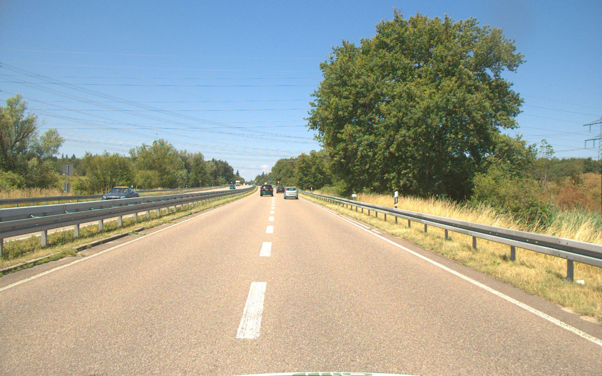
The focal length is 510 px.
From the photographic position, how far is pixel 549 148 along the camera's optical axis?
5187 centimetres

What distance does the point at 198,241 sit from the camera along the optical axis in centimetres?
1420

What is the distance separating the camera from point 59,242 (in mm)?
12676

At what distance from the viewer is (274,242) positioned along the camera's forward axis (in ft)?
46.5

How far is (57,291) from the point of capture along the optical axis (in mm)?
7310

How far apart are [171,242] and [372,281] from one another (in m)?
7.54

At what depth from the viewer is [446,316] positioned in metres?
6.16

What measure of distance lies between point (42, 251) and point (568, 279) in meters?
10.2

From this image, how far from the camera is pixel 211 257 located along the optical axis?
11.0 metres

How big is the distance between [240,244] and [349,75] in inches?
1270

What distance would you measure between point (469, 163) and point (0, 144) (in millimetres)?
51041

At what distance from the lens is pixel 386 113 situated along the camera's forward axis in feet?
129

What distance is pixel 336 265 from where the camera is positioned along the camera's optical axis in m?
10.0

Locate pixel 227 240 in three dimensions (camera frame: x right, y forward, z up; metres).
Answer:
(-2.26, 14.56, -1.52)

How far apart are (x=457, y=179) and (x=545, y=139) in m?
16.1

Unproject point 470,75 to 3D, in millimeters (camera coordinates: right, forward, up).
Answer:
(12276, 37869, 7789)

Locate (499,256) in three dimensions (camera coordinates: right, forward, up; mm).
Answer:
(4043, 10584, -1419)

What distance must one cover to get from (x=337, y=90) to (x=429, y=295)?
1462 inches

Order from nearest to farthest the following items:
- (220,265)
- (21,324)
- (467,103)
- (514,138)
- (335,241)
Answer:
(21,324) < (220,265) < (335,241) < (467,103) < (514,138)

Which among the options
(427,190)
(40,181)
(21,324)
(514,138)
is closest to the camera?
(21,324)

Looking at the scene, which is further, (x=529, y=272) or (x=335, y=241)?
(x=335, y=241)

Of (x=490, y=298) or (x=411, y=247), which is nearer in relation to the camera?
(x=490, y=298)

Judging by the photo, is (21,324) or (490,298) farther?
(490,298)
